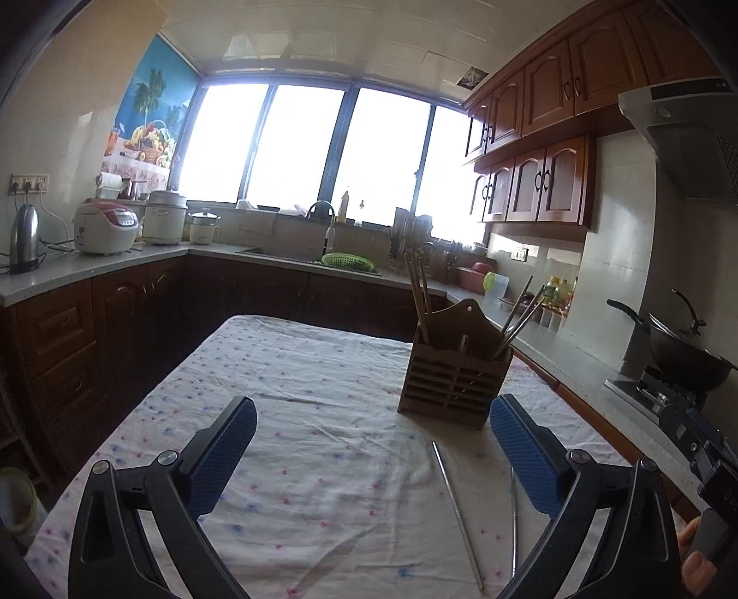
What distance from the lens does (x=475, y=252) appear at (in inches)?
77.59

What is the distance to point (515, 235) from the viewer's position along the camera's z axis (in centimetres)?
167.6

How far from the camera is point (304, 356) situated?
1.917 feet

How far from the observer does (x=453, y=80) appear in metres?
1.335

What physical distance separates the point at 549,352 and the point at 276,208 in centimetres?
193.3

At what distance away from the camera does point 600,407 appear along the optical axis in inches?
17.81

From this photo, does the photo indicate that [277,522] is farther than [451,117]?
No

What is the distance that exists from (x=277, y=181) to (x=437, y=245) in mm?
1267

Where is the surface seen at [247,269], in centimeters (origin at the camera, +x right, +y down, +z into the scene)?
(-63.2, -24.1, 134.7)

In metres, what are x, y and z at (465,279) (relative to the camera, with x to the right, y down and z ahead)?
(0.609, -0.248, 1.803)

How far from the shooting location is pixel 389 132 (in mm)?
1790

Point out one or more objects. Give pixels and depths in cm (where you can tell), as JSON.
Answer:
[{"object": "rice cooker", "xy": [106, 227]}, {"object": "cloth-covered table", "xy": [300, 368], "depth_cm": 52.9}, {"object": "slatted wooden utensil holder", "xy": [454, 382], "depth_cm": 44.7}]

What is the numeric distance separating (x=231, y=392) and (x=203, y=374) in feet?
0.235

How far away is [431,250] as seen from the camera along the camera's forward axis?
6.142 ft

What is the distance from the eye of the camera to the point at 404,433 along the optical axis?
1.333 feet

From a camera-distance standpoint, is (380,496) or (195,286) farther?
(195,286)

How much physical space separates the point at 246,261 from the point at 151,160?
1102mm

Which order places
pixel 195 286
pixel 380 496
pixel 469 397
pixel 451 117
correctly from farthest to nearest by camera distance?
pixel 451 117 > pixel 195 286 > pixel 469 397 > pixel 380 496
